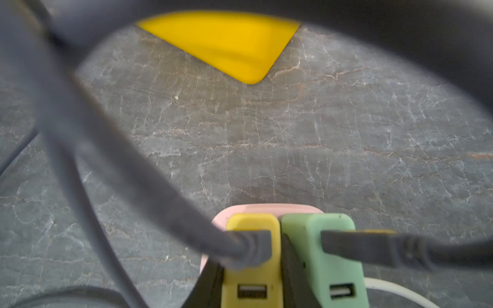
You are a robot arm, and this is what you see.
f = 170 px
Work out how far the yellow charger block located at [245, 284] is from the camera's viewpoint. -> approx. 8cm
